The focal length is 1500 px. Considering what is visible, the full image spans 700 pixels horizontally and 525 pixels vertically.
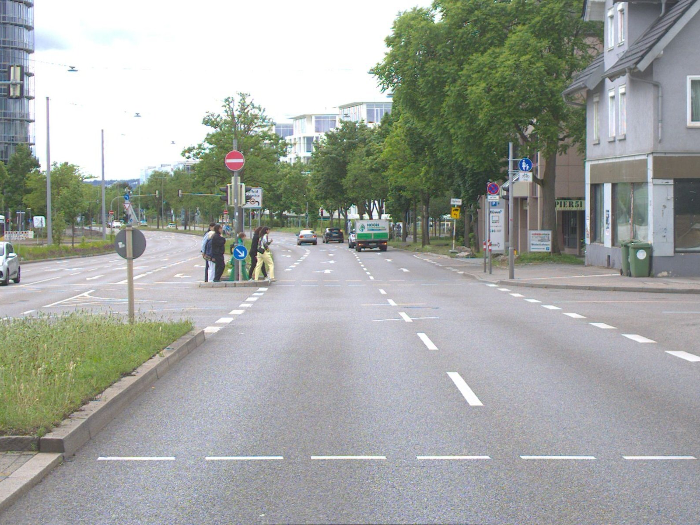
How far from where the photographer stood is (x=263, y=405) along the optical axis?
13.1 metres

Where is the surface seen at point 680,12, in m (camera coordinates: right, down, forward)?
(10.21, -7.66, 46.17)

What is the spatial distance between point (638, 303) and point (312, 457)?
22.4 meters

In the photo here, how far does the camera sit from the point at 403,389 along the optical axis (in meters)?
14.4

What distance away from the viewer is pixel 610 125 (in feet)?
174

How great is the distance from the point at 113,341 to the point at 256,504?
704 cm

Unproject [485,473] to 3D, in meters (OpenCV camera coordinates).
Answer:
(0.86, 1.34, 9.55)

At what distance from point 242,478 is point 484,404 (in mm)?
4390

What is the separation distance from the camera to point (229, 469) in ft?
31.6

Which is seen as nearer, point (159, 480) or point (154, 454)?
point (159, 480)

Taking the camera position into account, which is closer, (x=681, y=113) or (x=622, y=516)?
(x=622, y=516)

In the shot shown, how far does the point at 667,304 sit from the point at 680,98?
13.0 metres

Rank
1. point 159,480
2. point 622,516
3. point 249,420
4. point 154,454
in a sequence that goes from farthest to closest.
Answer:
point 249,420, point 154,454, point 159,480, point 622,516

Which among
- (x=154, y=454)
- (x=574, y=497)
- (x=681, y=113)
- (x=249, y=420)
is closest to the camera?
(x=574, y=497)

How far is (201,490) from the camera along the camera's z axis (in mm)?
8900

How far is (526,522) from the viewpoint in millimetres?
8006

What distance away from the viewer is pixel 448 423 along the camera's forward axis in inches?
472

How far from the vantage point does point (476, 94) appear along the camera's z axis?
60167 millimetres

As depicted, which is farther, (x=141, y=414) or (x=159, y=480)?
(x=141, y=414)

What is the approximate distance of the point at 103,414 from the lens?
11393mm

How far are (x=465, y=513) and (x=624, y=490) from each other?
1.35 meters

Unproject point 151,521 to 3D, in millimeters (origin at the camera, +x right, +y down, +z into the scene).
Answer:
(-1049, 1363, 7945)

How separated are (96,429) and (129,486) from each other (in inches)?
71.4
